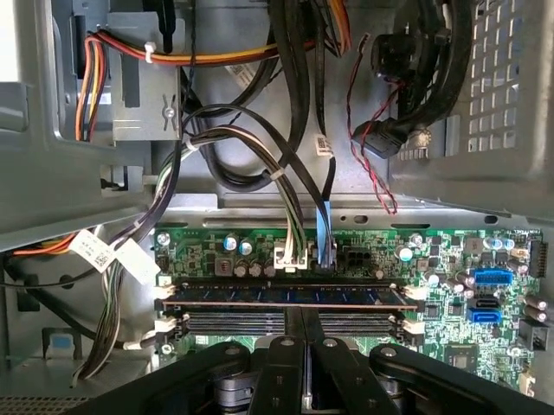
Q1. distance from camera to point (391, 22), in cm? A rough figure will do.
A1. Approximately 20 centimeters

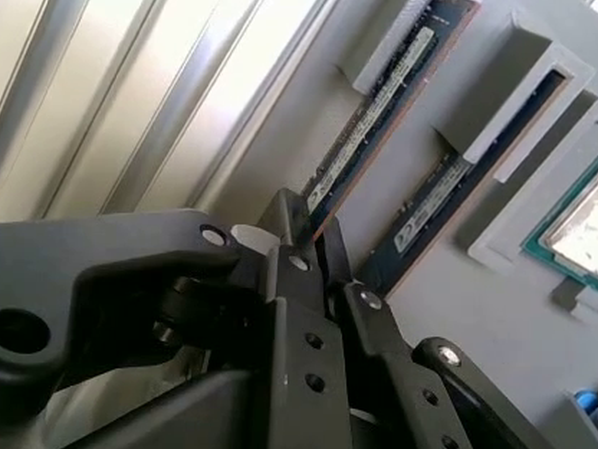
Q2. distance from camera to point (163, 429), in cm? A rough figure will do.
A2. Approximately 7 centimeters

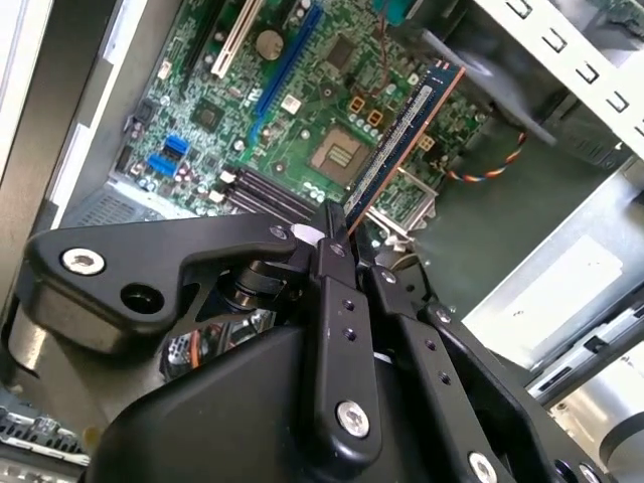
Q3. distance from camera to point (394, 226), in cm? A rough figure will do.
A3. Approximately 36 centimeters

